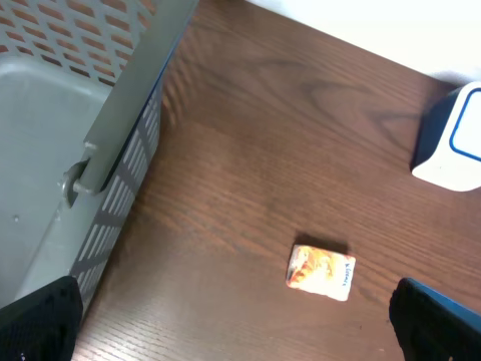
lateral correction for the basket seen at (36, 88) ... left
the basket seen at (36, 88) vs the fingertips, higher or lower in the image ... higher
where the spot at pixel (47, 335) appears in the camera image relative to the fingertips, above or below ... below
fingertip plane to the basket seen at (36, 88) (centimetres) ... 35
